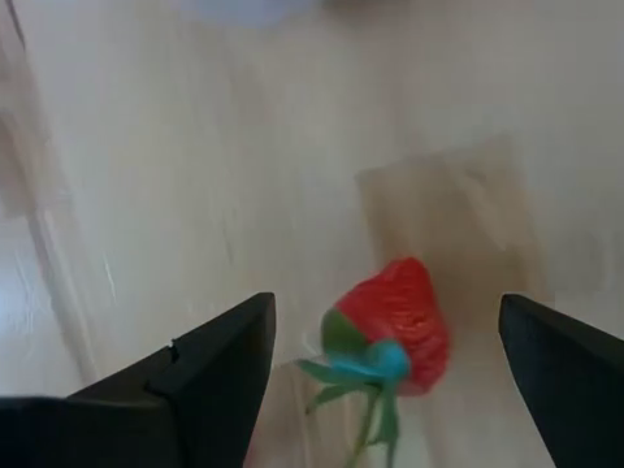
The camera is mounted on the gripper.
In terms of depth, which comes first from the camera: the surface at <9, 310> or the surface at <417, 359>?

the surface at <417, 359>

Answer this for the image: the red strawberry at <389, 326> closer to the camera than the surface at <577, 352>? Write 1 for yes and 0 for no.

0

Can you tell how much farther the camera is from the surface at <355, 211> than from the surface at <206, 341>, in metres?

0.046 m

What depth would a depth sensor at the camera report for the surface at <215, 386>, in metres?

0.071 m

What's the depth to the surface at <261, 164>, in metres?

0.129 m

